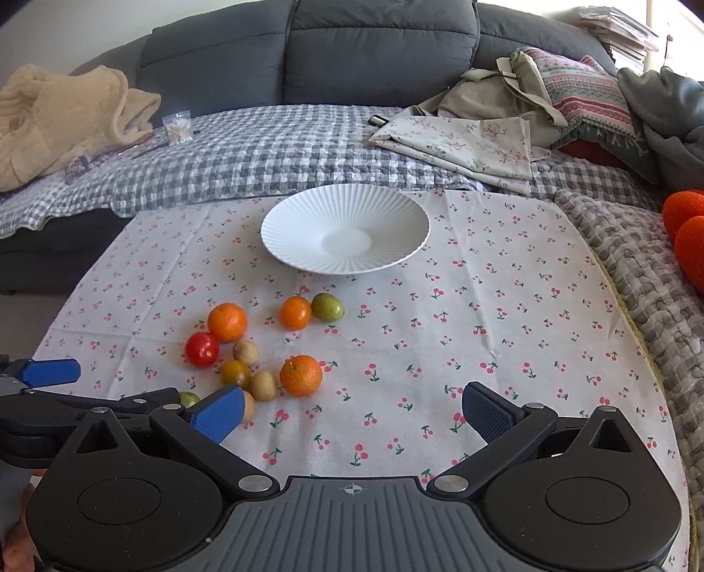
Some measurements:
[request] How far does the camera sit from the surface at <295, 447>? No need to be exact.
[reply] 10 inches
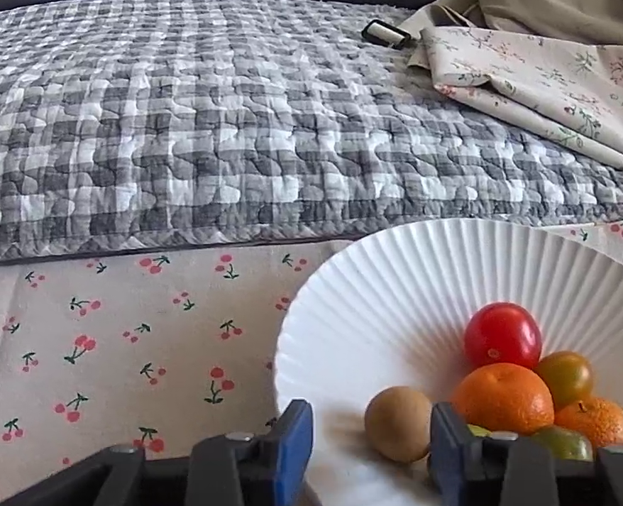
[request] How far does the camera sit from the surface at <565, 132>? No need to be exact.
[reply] 14 inches
